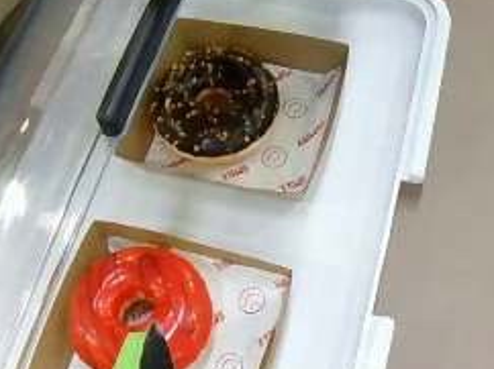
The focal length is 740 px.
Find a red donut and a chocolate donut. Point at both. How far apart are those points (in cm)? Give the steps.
Red donut: at (133, 290), depth ≈ 45.1 cm
Chocolate donut: at (215, 102), depth ≈ 53.3 cm
Gap in the image plane ≈ 12.7 cm
Depth gap = 53.3 - 45.1 = 8.2 cm
Total distance = sqrt(gap in the image plane^2 + depth gap^2) = sqrt(12.7^2 + 8.2^2) = 15.1 cm
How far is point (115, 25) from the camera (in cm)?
61.1
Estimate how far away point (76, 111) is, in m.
0.565
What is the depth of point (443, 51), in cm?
54.8
